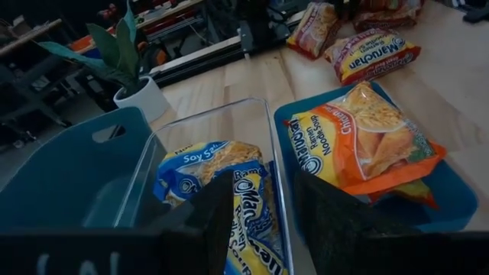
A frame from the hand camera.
The horizontal offset in the image from the tool tip to the large teal bin near (x=63, y=193) is 287 mm to the left.
In the left-right direction, the orange-and-yellow packet near (x=354, y=136) is displaced from the claw by 89 mm to the right.
To line the gripper up with the yellow-and-blue Maruchan packet near (x=195, y=163), it needs to move 64 mm to the left.
Moving straight along its axis, the tool tip reaches the level of the yellow-and-blue Maruchan packet near (x=195, y=163) after 142 mm.
For the jaws to point directly at the large teal bin near (x=63, y=193), the camera frame direction is down.
Looking through the camera, the large teal bin near (x=63, y=193) is about 370 mm away.
